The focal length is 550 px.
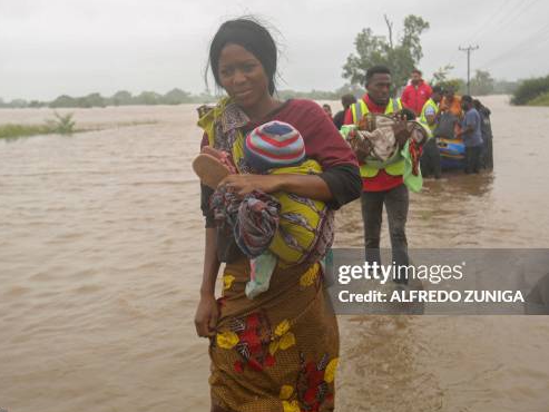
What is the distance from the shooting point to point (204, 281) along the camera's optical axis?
205 centimetres

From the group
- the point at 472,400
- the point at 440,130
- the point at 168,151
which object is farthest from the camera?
the point at 168,151

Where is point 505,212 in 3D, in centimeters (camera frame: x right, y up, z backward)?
(306, -8, -742)

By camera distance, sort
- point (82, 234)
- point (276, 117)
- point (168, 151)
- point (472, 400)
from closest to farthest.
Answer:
point (276, 117) → point (472, 400) → point (82, 234) → point (168, 151)

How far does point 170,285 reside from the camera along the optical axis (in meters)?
5.11

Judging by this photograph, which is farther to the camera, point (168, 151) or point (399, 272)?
point (168, 151)

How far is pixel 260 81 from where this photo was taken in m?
1.94

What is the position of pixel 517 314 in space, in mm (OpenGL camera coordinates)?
(1777, -795, -4094)

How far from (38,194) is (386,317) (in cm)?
849

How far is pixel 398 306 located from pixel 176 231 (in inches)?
149

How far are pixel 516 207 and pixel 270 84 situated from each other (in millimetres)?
6548

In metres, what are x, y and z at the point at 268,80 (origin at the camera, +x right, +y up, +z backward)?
(-0.02, 0.46, -2.03)

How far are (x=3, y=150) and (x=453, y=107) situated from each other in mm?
17498

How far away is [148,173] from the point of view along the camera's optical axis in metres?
13.5

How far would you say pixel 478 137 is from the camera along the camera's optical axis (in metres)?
10.4

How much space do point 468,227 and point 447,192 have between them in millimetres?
2659

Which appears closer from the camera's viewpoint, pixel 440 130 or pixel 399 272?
pixel 399 272

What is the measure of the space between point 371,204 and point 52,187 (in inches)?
350

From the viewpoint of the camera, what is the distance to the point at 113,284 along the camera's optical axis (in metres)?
5.18

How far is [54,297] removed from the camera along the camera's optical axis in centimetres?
485

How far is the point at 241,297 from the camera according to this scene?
192cm

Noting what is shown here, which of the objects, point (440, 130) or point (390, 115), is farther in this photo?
point (440, 130)

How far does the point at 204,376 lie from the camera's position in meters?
3.37
